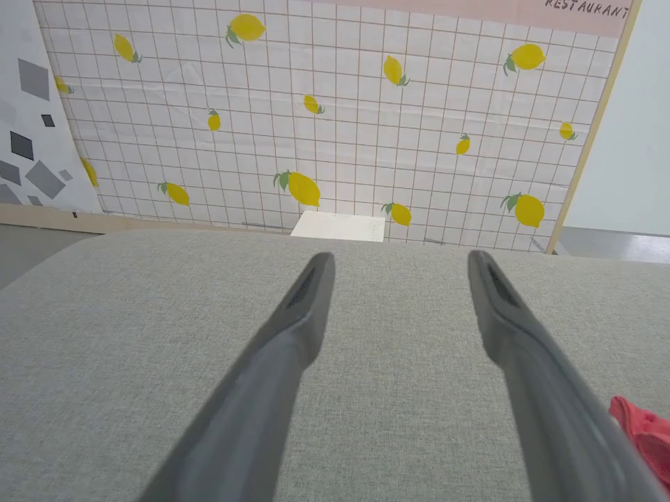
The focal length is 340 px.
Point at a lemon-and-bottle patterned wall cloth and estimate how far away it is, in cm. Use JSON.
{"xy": [400, 110], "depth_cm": 79.3}
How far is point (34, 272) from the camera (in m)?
0.334
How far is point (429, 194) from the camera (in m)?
0.897
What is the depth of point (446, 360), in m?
0.253
